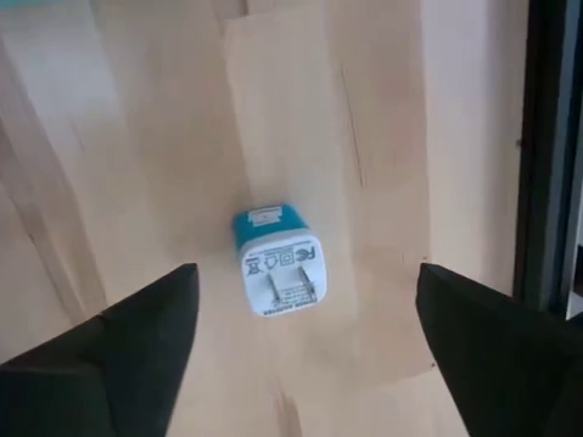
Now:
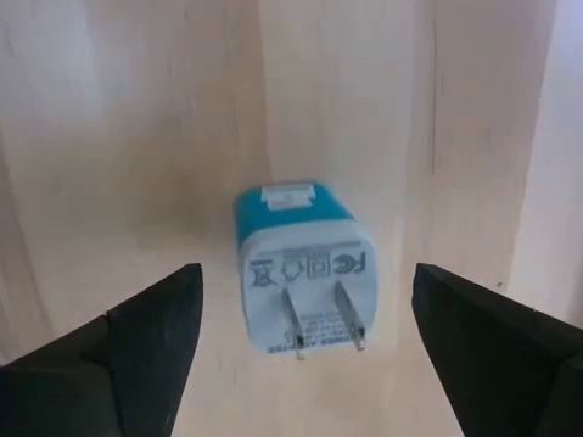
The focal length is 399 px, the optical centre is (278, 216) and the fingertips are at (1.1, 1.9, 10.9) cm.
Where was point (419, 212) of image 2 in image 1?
[357, 212]
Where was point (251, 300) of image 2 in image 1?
[248, 283]
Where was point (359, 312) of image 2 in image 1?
[315, 284]
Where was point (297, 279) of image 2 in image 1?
[275, 267]
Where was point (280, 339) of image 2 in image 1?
[269, 305]
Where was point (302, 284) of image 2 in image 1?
[278, 270]
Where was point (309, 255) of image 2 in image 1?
[280, 252]
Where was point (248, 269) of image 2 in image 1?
[245, 264]
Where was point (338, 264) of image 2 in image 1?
[298, 255]
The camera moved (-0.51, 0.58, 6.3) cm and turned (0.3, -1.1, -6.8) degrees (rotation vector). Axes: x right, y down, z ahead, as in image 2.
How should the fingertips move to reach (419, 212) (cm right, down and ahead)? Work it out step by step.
Same point in image 1: (357, 212)
Lens distortion: small
Corrected for the turn = (357, 212) rotated by (-0.3, 1.1, 6.8) degrees = (365, 224)
Parallax in x = 365 - 419 = -54 px
Pixels from centre = 365 - 278 = 87 px
Depth = (focal length * move right - pixels from centre * move ahead) / parallax = (399 * (-0.51) - 87 * 6.3) / (-54) = (-203.49 - 548.1) / (-54) = -751.59 / (-54) = 13.9 cm
Right of the camera = (x - centre x) * depth / focal length = (419 - 278) * 13.9 / 399 = 4.9 cm
Down from the camera = (y - centre y) * depth / focal length = (212 - 216) * 13.9 / 399 = -0.1 cm
From the fingertips = (right, down, depth) - fingertips = (4.9, -0.1, 13.9) - (1.1, 1.9, 10.9) = (3.8, -2.0, 3.0) cm
Would the fingertips close on that exact spot? no
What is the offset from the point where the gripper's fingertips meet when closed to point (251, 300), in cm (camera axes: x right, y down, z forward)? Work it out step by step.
Same point in image 1: (248, 283)
Lens distortion: small, but the parallax is too slight for a reliable depth
Depth by eye ≈ 9.5 cm
Right of the camera = (x - centre x) * depth / focal length = (251 - 278) * 9.5 / 399 = -0.6 cm
Down from the camera = (y - centre y) * depth / focal length = (300 - 216) * 9.5 / 399 = 2.0 cm
From the fingertips = (right, down, depth) - fingertips = (-0.6, 2.0, 9.5) - (1.1, 1.9, 10.9) = (-1.7, 0.1, -1.4) cm
Would the fingertips close on that exact spot? yes
